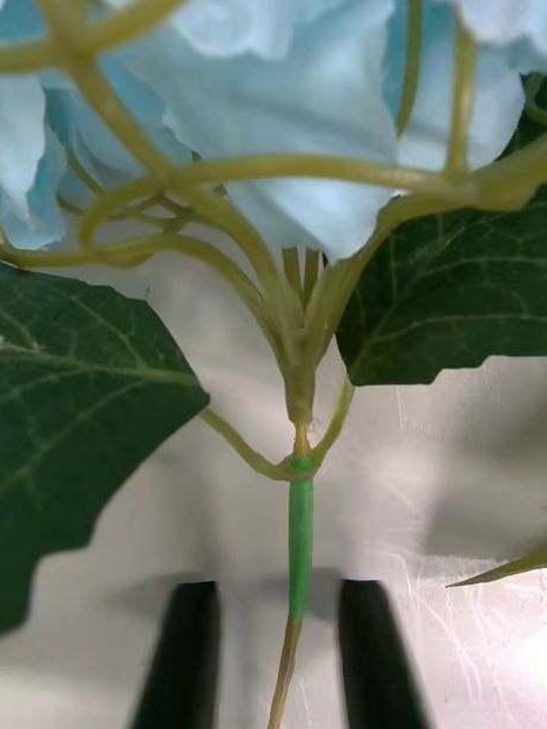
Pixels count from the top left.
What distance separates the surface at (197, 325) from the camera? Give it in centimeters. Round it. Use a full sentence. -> The camera depth at the surface at (197, 325) is 9 cm.
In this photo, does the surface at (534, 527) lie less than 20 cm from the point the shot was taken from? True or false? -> true
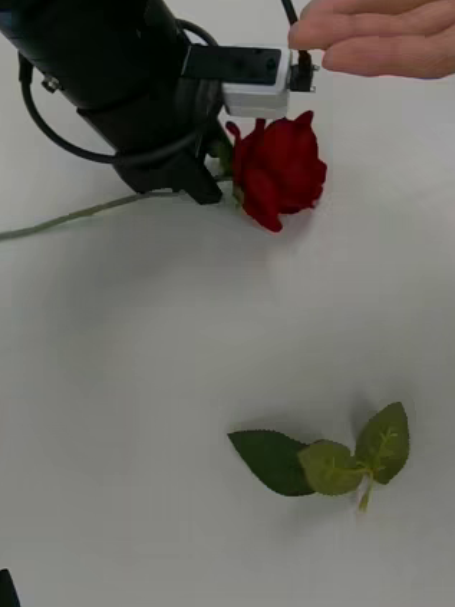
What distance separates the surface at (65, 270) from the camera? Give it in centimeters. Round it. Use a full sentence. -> The camera depth at the surface at (65, 270) is 46 cm.
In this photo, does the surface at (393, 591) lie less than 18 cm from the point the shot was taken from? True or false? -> false
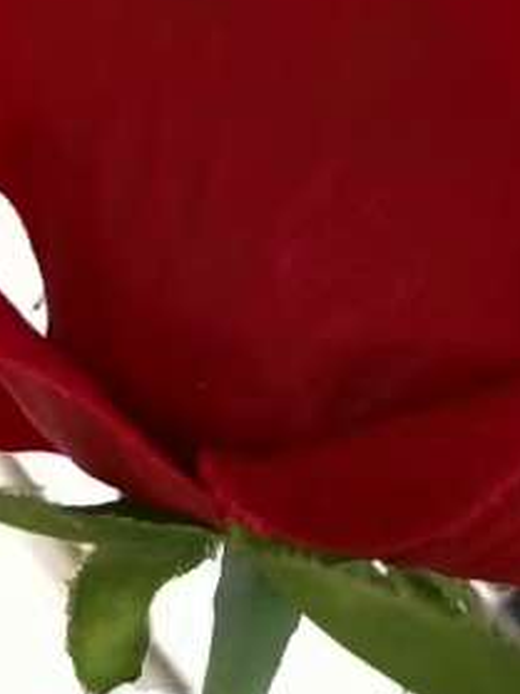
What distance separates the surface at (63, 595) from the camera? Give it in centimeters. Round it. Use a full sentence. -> The camera depth at the surface at (63, 595) is 66 cm.
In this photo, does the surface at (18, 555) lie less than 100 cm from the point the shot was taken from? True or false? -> true
